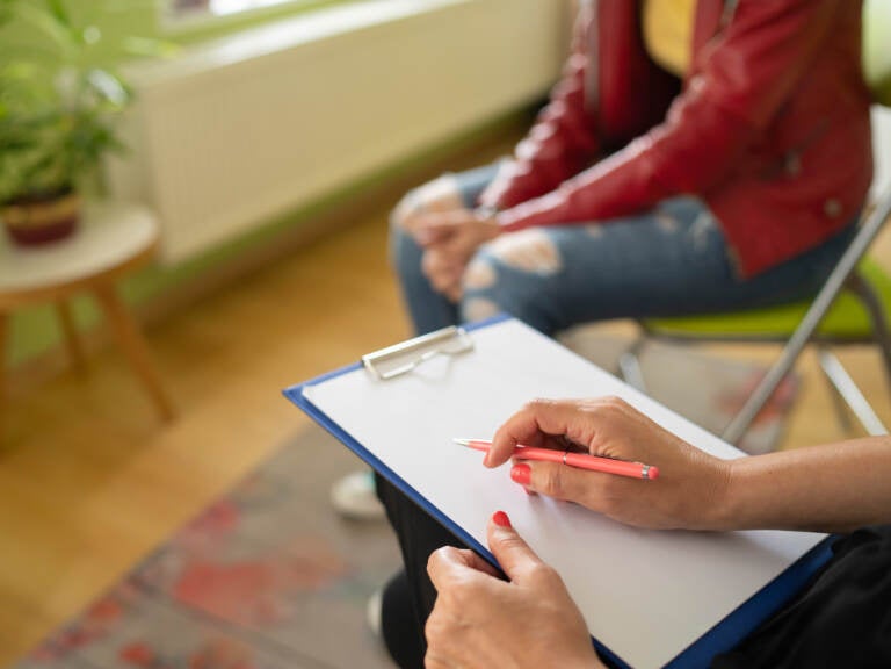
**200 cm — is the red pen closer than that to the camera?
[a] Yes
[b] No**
[a] Yes

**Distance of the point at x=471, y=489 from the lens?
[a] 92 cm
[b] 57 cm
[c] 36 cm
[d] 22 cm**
[a] 92 cm

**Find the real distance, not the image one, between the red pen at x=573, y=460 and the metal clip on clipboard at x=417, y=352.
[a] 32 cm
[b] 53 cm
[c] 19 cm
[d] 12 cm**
[c] 19 cm

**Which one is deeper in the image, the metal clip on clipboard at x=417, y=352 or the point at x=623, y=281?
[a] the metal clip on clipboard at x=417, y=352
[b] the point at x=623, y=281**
[b] the point at x=623, y=281

